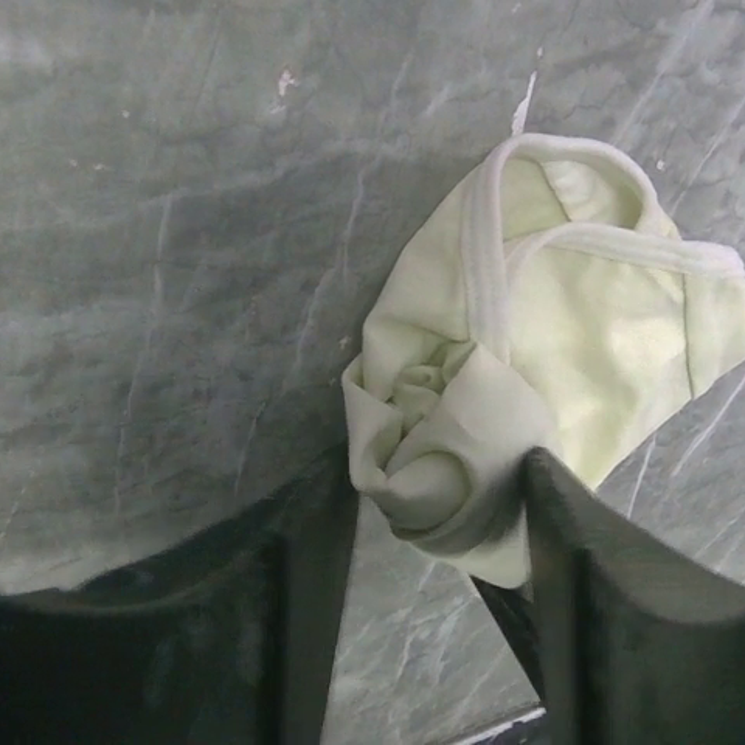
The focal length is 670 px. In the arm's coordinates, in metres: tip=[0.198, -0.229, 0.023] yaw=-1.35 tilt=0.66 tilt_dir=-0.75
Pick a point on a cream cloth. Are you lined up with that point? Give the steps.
Cream cloth: at (557, 322)
Where the gripper would land if lowered straight down: (439, 455)
Gap right in the image ~ 0.034 m
Gap up in the image ~ 0.023 m
Image right, in the arm's axes = (cos(yaw), sin(yaw)) = (cos(-1.35), sin(-1.35)) = (0.219, -0.976)
Image up, in the arm's axes = (-sin(yaw), cos(yaw)) = (0.976, 0.219)
Move = gap right * image right + gap up * image up = 0.034 * (0.219, -0.976) + 0.023 * (0.976, 0.219) = (0.030, -0.028) m
Target = tip + move = (0.198, -0.229) + (0.030, -0.028) = (0.228, -0.257) m
Length of the move = sqrt(0.030**2 + (-0.028)**2) = 0.041 m
Lined up (within 0.02 m)? 0.041 >= 0.02, so no
